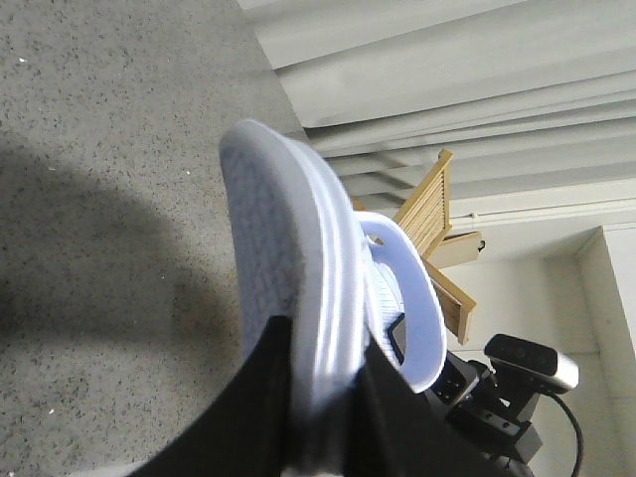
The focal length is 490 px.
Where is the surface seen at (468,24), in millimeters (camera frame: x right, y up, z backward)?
(218, 282, -718)

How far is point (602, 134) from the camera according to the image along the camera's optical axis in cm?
101.4

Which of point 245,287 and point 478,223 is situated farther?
point 478,223

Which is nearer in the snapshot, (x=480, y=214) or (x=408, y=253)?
(x=408, y=253)

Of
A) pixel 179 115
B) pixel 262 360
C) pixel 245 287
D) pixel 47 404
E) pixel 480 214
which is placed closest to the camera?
pixel 262 360

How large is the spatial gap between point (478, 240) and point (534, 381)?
47.42 inches

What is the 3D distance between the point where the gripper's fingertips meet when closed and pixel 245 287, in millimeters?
51

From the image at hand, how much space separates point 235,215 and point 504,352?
13.54 inches

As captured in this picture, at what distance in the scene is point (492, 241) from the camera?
1.551 meters

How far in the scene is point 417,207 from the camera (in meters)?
0.983

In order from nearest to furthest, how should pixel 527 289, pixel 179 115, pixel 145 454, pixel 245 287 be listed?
pixel 245 287, pixel 145 454, pixel 179 115, pixel 527 289

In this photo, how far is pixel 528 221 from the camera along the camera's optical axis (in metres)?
1.394

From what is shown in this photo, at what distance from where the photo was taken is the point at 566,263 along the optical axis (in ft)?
5.633

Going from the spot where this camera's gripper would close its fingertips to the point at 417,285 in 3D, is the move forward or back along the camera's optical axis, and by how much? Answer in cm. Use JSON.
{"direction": "forward", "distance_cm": 13.8}

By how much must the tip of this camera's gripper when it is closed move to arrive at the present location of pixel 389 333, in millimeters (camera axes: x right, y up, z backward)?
(47, -44, -211)

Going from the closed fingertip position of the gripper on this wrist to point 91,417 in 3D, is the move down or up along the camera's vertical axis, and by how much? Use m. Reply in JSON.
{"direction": "down", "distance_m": 0.089}

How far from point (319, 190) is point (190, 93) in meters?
0.399

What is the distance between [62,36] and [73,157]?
77 millimetres

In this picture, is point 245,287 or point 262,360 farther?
point 245,287

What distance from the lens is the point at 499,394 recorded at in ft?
1.326

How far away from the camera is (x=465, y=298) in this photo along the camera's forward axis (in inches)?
34.11

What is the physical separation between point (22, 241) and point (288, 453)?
233 mm

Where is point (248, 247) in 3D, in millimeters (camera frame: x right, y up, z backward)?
(-21, -9, -150)

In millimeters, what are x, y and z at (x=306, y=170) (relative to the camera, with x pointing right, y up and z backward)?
(-3, 12, -124)

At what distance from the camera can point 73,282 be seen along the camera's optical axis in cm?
29.6

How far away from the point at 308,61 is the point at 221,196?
1.208 ft

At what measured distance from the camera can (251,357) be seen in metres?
0.093
